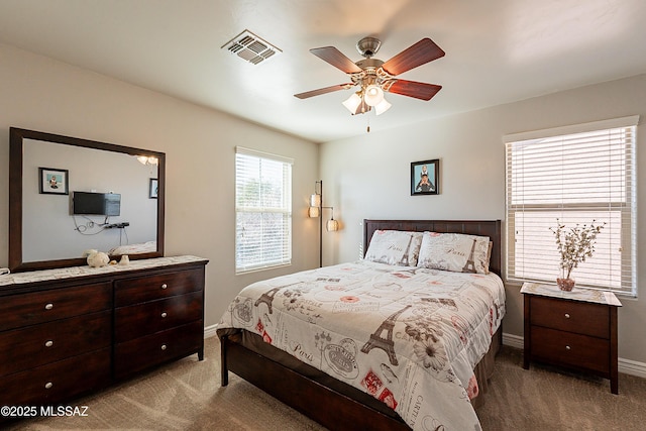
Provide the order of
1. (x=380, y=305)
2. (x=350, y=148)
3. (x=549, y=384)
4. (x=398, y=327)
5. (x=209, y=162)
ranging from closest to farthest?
(x=398, y=327), (x=380, y=305), (x=549, y=384), (x=209, y=162), (x=350, y=148)

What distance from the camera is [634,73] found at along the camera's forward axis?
8.27 feet

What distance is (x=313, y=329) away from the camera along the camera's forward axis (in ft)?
5.99

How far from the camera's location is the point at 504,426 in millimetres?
1895

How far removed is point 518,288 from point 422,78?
92.7 inches

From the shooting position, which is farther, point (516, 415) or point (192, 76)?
point (192, 76)

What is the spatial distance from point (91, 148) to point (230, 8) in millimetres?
1721

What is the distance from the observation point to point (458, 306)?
194cm

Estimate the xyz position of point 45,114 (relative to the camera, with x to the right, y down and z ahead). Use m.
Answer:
(-2.19, -0.80, 2.32)

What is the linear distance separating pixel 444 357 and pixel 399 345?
22 centimetres

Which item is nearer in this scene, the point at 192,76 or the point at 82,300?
the point at 82,300

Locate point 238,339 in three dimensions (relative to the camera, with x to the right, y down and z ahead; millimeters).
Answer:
(-674, 993, 2352)

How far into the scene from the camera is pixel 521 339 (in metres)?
3.04

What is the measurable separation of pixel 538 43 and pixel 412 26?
96 centimetres

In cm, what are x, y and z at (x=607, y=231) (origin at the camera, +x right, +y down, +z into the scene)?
(259, 15, 269)

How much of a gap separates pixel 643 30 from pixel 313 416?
3.29 metres

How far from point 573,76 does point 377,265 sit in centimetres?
252

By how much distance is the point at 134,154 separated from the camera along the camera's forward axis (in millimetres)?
2752

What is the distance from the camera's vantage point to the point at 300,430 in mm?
1873

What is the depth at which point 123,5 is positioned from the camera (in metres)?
1.74

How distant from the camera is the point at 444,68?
2.44 metres

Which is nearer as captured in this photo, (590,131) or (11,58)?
(11,58)

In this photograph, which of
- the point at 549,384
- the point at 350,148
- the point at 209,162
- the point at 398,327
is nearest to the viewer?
the point at 398,327
